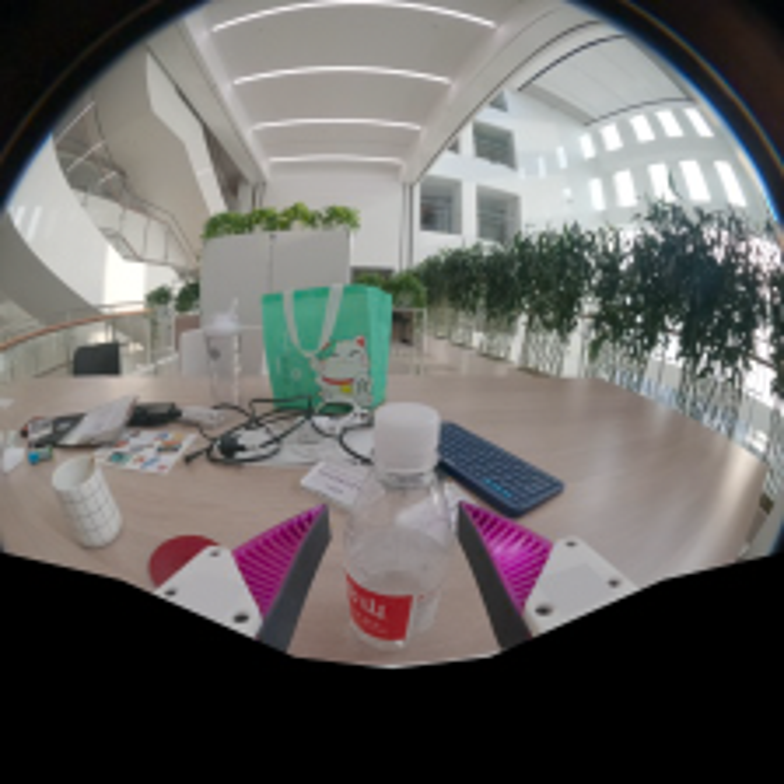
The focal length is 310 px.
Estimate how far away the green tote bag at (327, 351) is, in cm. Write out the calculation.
True size ≈ 21.9 cm
Opposite edges: (327, 288), (327, 400)
Size in pixels = 400 - 288 = 112 px
Depth = focal length × true size / size in pixels = 310 × 21.9 / 112 = 60.6 cm
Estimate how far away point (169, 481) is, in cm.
32.0
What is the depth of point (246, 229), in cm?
244.7
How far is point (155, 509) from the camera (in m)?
0.257
